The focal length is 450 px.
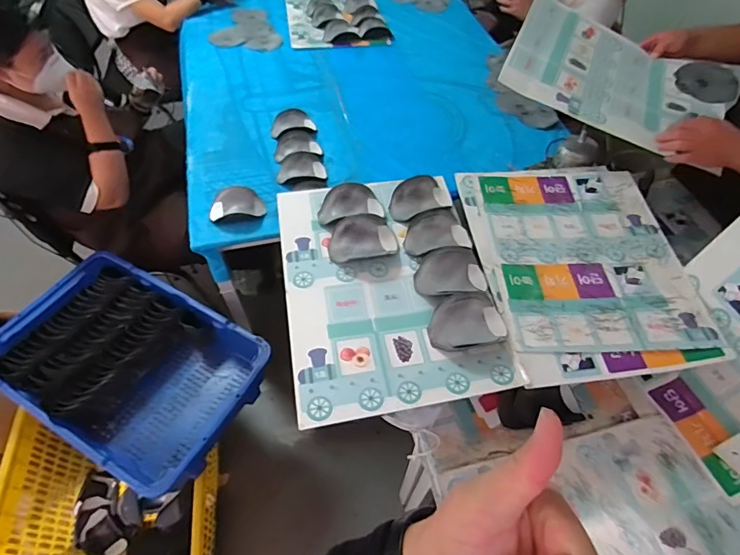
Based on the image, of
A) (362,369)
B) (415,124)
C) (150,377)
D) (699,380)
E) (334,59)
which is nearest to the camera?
(362,369)

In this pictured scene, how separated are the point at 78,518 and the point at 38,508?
0.126 metres

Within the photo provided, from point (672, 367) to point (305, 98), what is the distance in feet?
4.354

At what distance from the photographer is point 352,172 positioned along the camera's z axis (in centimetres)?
132.0

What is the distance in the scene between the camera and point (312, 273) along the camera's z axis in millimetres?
890

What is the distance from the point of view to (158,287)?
132.8cm

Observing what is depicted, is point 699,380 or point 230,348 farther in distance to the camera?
point 230,348

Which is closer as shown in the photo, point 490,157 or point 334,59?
point 490,157

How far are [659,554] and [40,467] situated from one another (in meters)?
1.546

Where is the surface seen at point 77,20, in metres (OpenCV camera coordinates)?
(-1.325, -1.162, 2.045)

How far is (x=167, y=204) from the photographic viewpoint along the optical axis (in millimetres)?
1390

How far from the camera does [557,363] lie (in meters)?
0.786

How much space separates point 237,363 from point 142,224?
1.729ft

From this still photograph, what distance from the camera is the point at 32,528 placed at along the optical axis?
1.254 m

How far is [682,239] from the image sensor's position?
1.202 metres

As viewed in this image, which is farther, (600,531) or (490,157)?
(490,157)

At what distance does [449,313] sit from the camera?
0.808 metres

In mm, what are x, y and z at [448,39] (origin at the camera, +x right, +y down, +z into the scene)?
(323, -984, 1827)

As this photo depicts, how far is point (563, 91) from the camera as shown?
3.403ft

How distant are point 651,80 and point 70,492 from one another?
2026mm

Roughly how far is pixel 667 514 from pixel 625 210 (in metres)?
0.616

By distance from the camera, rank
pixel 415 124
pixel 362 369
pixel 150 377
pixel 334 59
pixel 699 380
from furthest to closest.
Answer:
pixel 334 59
pixel 415 124
pixel 150 377
pixel 699 380
pixel 362 369

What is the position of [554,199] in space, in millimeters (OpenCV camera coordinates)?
(429, -181, 1026)
